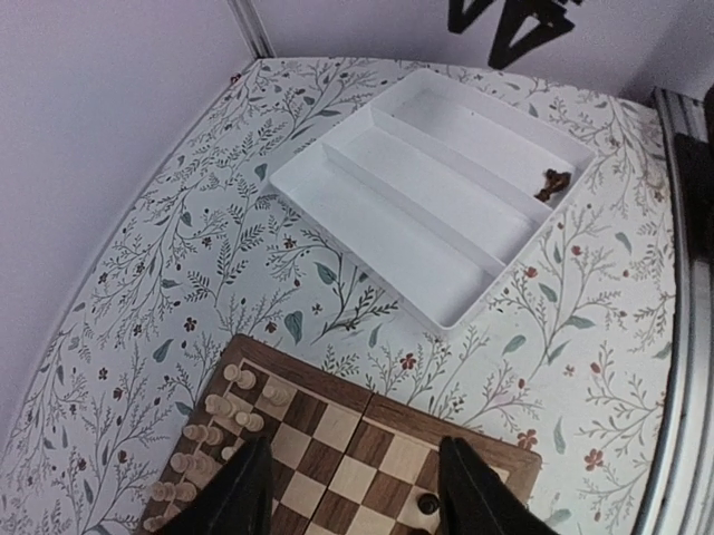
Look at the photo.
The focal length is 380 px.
Which has the larger depth value, point (566, 406) or point (189, 242)? Point (189, 242).
Which of the two, point (451, 460) or point (532, 132), is further from the camera? Point (532, 132).
Determine whether point (544, 517) is positioned farther from the camera than point (204, 169). No.
